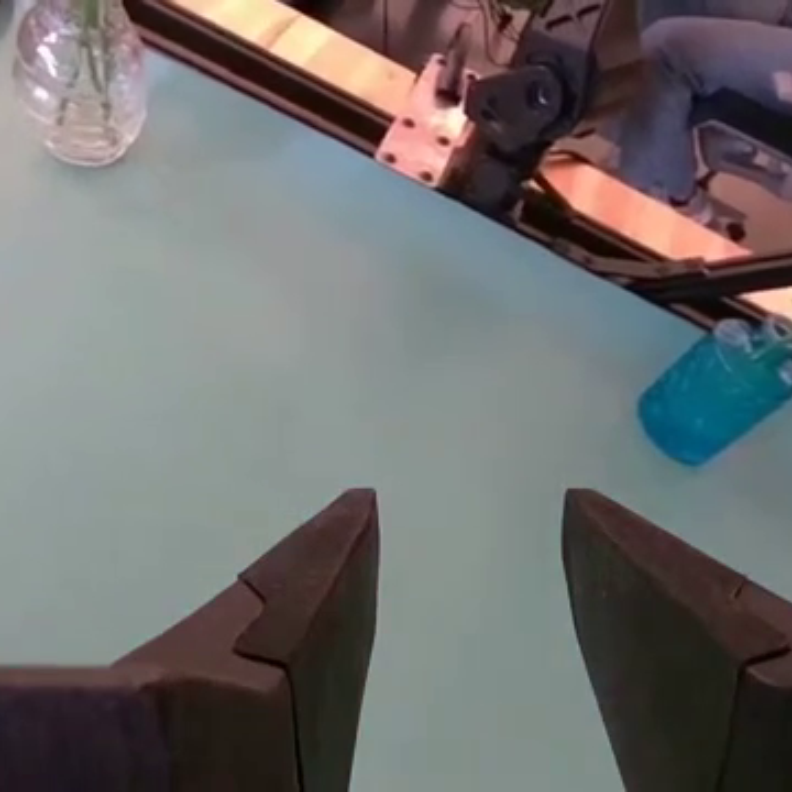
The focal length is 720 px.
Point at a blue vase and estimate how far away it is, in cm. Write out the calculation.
Pixel: (729, 383)
Edge pixels: (692, 348), (757, 424)
Span in the image = √((757 − 692)² + (424 − 348)²) = 100 px
Actual span ≈ 6.1 cm
Distance = focal length × actual span / span in the image = 720 × 6.1 / 100 = 43.9 cm
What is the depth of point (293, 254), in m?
0.458
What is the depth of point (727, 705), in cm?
6.2
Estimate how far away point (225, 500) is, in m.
0.351
